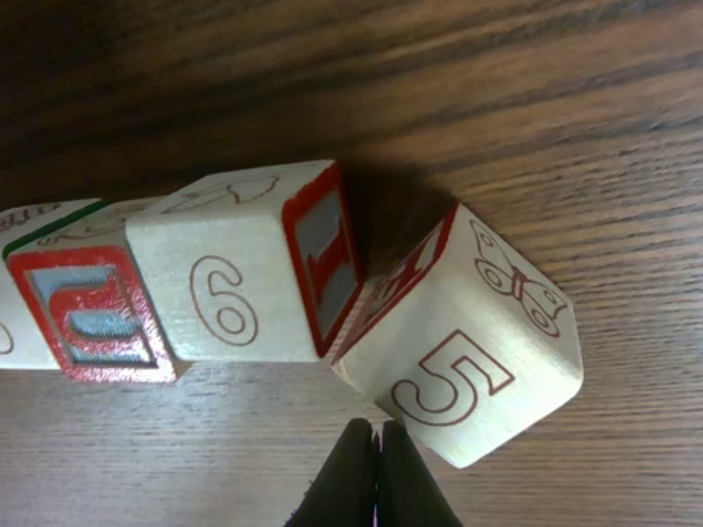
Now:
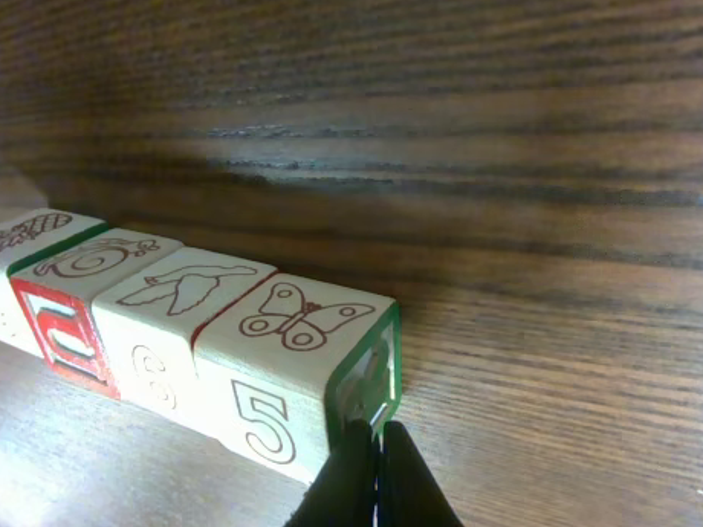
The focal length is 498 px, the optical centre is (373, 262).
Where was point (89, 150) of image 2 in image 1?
[101, 105]
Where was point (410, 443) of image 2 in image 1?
on the gripper
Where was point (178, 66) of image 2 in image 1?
out of view
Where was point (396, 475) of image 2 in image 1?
on the gripper
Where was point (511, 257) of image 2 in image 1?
[667, 78]
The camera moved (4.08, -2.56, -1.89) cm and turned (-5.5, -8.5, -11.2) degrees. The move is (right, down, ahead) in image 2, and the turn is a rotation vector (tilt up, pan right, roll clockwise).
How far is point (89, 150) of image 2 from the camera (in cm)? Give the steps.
Match in image 1: (101, 105)
Lens distortion: small
Corrected for the turn = (101, 105) rotated by (5.5, 8.5, 11.2) degrees = (220, 20)
Disparity in x = 220 - 89 = 131 px
Pixels from centre = 220 - 373 = -153 px
Depth = (focal length × move right - pixels from centre × move ahead) / disparity = (498 × 4.08 - (-153) × (-1.89)) / 131 = (2031.84 - 289.17) / 131 = 1742.67 / 131 = 13.3 cm
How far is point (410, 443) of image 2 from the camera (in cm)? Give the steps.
Match in image 1: it moves with the camera, so can't triangulate
Estimated depth ≈ 8.1 cm
